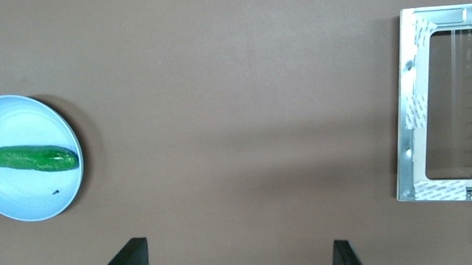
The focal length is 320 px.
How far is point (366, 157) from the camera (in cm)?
52.5
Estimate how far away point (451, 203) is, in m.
0.527
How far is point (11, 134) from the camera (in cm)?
56.2
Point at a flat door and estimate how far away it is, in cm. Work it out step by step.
Pixel: (410, 106)
Edges: (460, 5), (460, 200)
Apparent size = 200 - 5 = 195 px
Actual size ~ 28.8 cm
Distance = focal length * actual size / apparent size = 320 * 28.8 / 195 = 47.3 cm
